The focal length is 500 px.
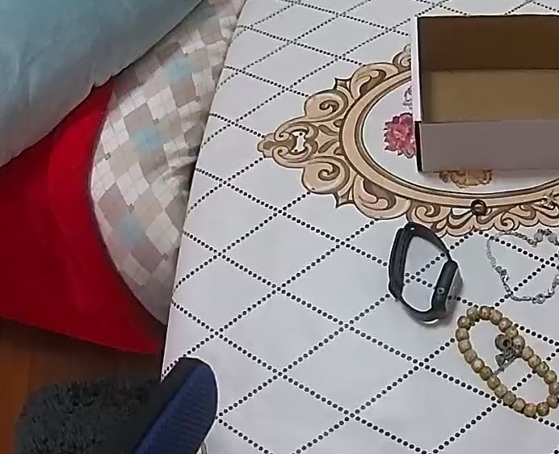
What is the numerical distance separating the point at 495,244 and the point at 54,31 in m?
0.433

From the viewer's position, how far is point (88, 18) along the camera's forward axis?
0.420m

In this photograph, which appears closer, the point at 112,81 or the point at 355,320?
the point at 355,320

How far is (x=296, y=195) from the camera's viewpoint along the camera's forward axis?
421mm

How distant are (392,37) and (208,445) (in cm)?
41.3

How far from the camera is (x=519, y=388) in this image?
0.305 m

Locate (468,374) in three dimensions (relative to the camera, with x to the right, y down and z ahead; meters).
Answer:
(0.130, 0.106, 0.321)

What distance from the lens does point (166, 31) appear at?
1.664ft

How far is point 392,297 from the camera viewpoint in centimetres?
36.1

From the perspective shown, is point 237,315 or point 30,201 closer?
point 237,315

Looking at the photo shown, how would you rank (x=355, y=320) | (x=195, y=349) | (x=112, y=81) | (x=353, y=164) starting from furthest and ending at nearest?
(x=112, y=81), (x=353, y=164), (x=195, y=349), (x=355, y=320)

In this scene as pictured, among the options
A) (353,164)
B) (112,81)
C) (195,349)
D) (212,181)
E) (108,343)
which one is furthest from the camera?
(108,343)

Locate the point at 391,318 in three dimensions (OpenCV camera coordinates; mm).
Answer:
(81, 68, 354)

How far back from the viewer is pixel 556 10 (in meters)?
0.434

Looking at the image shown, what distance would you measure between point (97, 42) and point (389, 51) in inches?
11.36

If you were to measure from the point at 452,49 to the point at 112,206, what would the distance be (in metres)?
0.343

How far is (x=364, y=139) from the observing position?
0.426 metres

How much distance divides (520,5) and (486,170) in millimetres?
222

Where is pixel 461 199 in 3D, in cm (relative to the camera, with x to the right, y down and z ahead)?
(14.5, -2.2, 37.7)

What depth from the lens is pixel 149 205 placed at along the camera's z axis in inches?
17.76

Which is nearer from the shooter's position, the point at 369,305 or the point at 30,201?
the point at 369,305

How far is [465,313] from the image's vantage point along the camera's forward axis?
0.339 metres

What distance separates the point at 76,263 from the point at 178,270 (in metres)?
0.139
